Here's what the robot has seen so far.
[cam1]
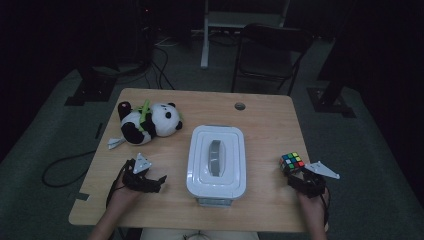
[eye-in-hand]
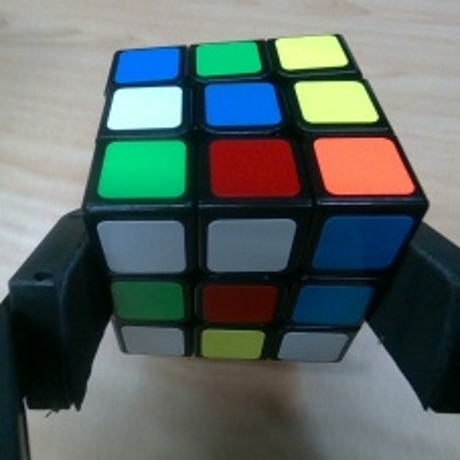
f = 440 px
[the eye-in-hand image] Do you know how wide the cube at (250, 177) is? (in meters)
0.05 metres
